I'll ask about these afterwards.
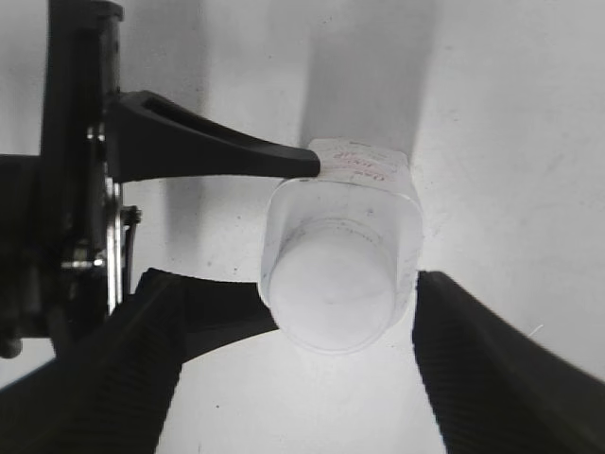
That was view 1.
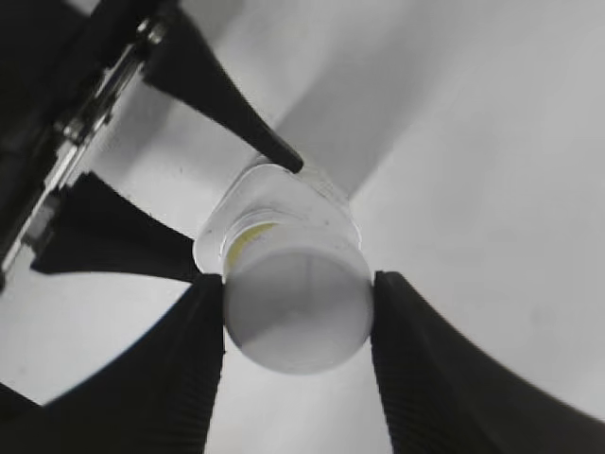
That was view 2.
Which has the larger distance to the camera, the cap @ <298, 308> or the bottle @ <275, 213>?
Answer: bottle
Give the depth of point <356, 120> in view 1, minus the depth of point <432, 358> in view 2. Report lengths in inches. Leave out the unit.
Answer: 6.4
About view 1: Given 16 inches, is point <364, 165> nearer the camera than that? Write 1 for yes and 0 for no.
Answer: 1
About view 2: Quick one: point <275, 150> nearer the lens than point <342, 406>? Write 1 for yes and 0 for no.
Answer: 1
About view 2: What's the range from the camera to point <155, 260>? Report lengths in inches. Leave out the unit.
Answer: 7.1
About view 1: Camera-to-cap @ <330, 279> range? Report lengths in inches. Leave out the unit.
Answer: 5.2
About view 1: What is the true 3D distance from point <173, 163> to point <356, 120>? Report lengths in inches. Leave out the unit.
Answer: 4.8
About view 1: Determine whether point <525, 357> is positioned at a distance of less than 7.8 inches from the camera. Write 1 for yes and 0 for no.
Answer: 1
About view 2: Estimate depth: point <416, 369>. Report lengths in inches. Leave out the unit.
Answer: 3.3
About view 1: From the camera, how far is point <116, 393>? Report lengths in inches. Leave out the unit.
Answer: 3.2
